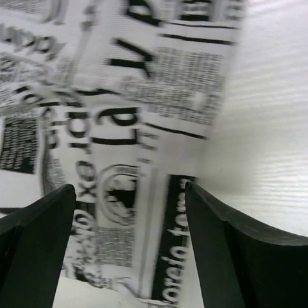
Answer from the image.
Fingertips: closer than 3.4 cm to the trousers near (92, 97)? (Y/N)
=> N
